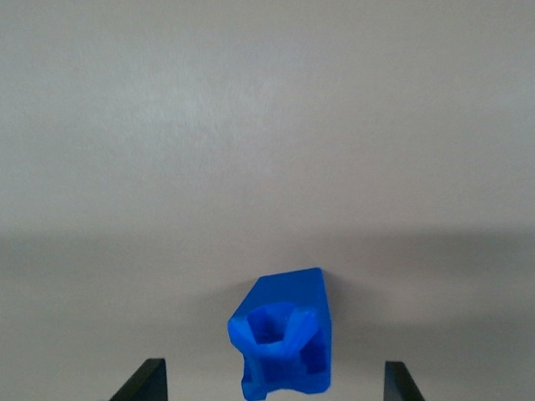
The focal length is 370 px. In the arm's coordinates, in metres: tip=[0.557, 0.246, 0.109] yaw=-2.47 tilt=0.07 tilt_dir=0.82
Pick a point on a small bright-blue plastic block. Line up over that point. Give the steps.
Small bright-blue plastic block: pixel (280, 326)
Where the gripper would land: (289, 333)
Gap right in the picture ≈ -0.007 m
Gap up in the picture ≈ -0.001 m
Picture right, in the arm's axes = (cos(yaw), sin(yaw)) = (cos(-2.47), sin(-2.47)) = (-0.783, -0.622)
Picture up, in the arm's axes = (-sin(yaw), cos(yaw)) = (0.622, -0.783)
Move = gap right × picture right + gap up × picture up = -0.007 × (-0.783, -0.622) + (-0.001) × (0.622, -0.783) = (0.005, 0.005) m
Goal = tip + move = (0.557, 0.246) + (0.005, 0.005) = (0.562, 0.251) m
Length of the move = √(0.005² + 0.005²) = 0.007 m
Lined up before the move (within 0.02 m)? 0.007 < 0.02, so yes
